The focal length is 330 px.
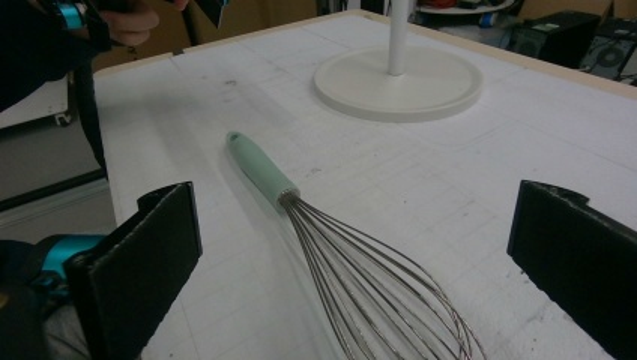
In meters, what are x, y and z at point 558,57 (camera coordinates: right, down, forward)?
(1.065, -0.542, 1.439)

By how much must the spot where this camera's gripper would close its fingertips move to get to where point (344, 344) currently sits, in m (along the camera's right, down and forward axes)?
(0.005, 0.082, 0.063)

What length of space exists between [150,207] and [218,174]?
23.1 centimetres

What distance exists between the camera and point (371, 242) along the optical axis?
227mm

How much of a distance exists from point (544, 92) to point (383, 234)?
0.966 ft

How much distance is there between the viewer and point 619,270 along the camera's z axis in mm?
63

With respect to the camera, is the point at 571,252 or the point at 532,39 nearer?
the point at 571,252

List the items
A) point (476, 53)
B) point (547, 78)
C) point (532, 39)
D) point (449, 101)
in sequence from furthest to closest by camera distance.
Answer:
point (532, 39), point (476, 53), point (547, 78), point (449, 101)

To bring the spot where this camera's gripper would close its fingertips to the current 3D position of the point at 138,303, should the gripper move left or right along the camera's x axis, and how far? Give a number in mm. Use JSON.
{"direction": "left", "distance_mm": 44}

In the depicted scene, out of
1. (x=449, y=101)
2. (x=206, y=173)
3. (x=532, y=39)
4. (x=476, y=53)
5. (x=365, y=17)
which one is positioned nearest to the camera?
(x=206, y=173)

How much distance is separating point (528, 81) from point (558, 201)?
39.8 centimetres

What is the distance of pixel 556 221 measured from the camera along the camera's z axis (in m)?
0.077

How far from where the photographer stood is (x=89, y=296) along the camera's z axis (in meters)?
0.053

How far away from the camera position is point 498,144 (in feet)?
0.993

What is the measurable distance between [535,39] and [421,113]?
144.2 cm

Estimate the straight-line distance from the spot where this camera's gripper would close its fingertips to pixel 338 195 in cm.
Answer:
15.2

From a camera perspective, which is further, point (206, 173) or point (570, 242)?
point (206, 173)

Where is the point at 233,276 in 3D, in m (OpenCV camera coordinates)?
(-0.055, 0.063, 0.212)

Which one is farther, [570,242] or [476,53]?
[476,53]

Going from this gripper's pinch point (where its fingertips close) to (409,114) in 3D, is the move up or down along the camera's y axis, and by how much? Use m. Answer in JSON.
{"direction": "up", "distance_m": 0.074}

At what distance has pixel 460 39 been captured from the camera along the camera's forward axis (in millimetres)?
532

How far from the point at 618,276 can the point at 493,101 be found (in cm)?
35.0

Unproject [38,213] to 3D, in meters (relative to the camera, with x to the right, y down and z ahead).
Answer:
(-1.026, 0.126, 1.187)

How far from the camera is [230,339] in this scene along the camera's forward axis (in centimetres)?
18.1

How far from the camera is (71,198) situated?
1.238m

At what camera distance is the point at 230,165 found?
0.306 meters

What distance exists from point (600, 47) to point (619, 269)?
1764 millimetres
